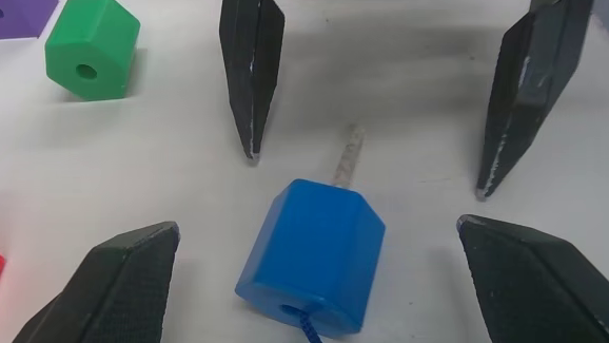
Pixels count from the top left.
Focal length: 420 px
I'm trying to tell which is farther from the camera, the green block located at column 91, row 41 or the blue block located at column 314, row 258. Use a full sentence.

Between the green block located at column 91, row 41 and the blue block located at column 314, row 258, the one lying at greater depth is the green block.

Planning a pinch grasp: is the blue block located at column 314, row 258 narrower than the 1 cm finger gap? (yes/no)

no

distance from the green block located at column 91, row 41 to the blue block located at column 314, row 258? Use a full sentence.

The blue block located at column 314, row 258 lies at a distance from the green block located at column 91, row 41 of about 11.7 cm.

